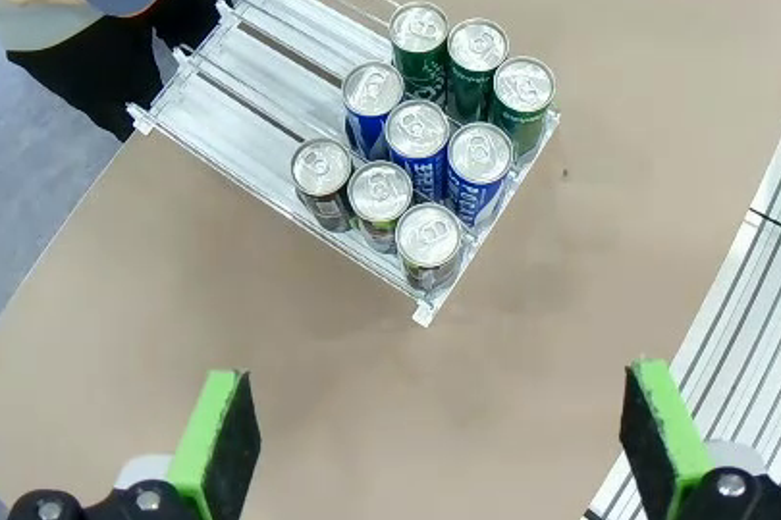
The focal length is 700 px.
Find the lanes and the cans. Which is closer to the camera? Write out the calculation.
Lanes: at (238, 64), depth ≈ 72.7 cm
Cans: at (429, 149), depth ≈ 54.7 cm
Depths: 54.7 < 72.7
Closer: cans
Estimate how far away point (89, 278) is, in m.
0.646
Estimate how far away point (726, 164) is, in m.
0.696
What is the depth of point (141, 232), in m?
0.664
